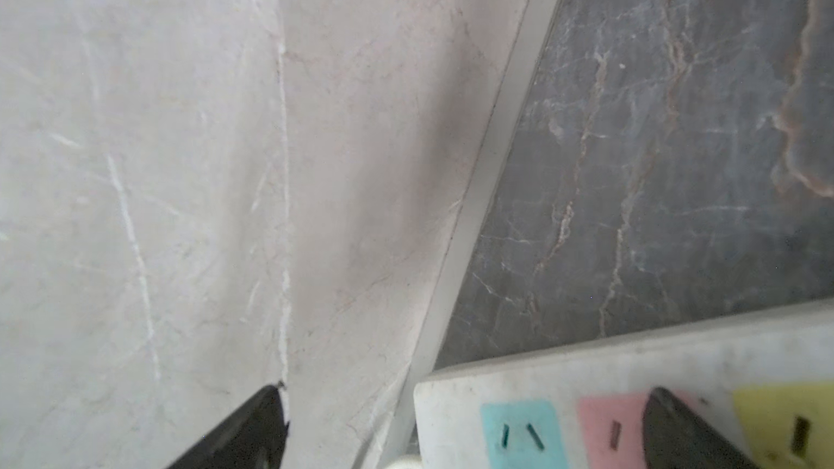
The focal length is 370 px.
TCP lateral offset to the power strip at (701, 360) - right: 5.8 centimeters
Vertical fingertip aim correction toward the power strip at (701, 360) (wrist cam) - up
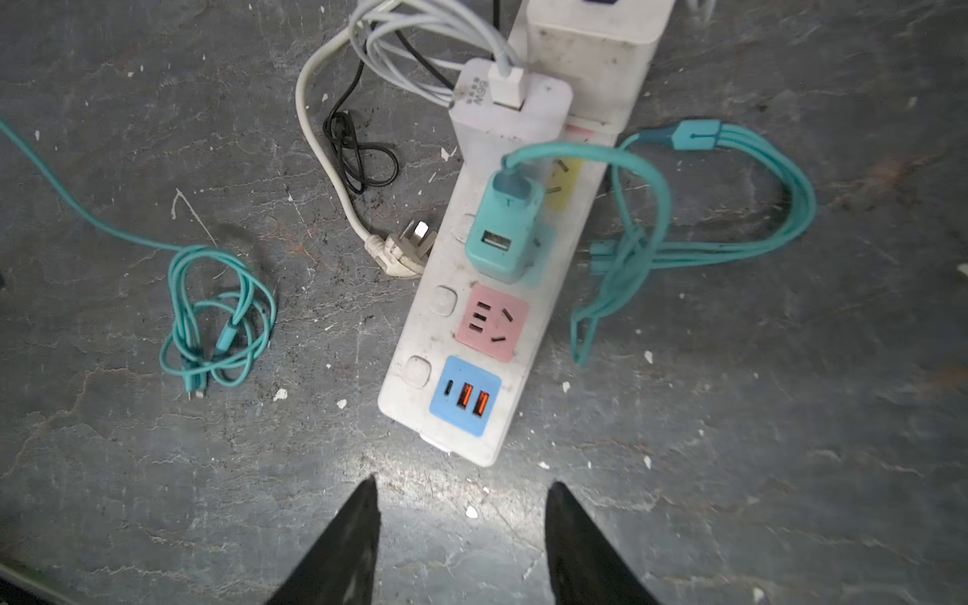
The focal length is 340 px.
TCP lateral offset to the single power strip at (419, 338) - left: 3.0 centimeters
